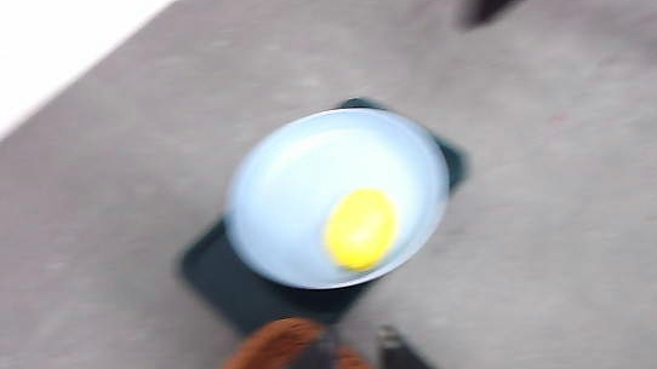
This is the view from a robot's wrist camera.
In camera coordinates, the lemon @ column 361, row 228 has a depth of 45.6 cm.
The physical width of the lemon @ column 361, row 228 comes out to 5.7 cm.
